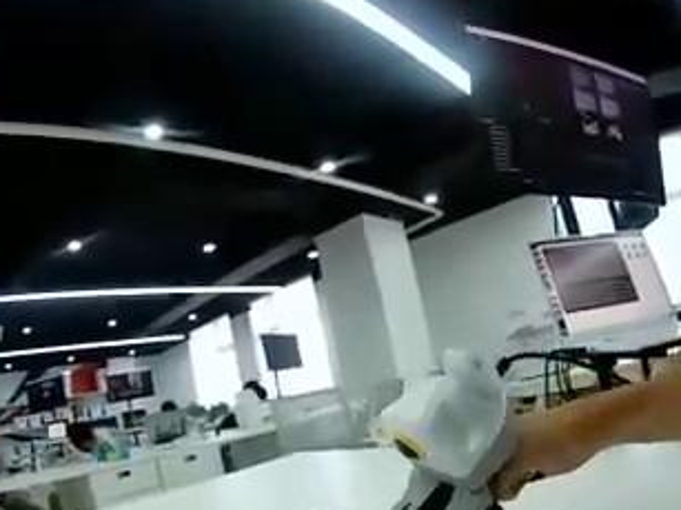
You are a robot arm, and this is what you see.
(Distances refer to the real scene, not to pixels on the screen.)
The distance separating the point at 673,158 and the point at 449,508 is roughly 5092 millimeters.
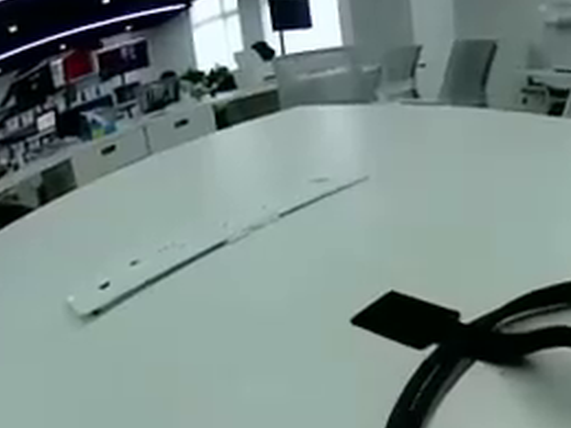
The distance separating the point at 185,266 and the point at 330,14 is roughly 5527 millimeters.
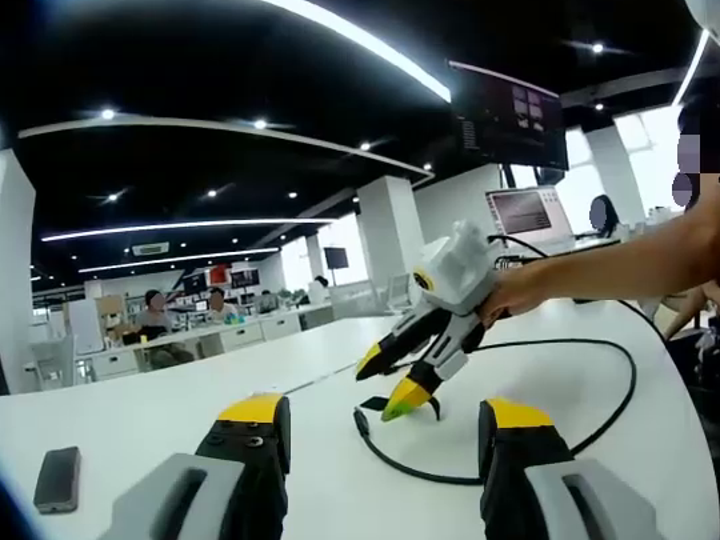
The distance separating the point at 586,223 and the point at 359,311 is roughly 3819 millimeters.
